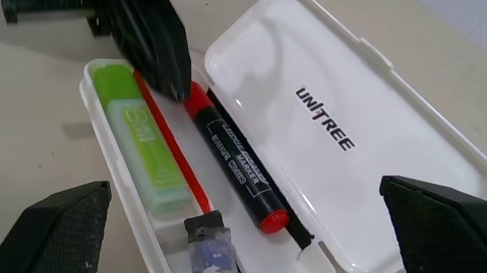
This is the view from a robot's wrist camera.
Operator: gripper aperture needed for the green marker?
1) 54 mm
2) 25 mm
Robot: 2)
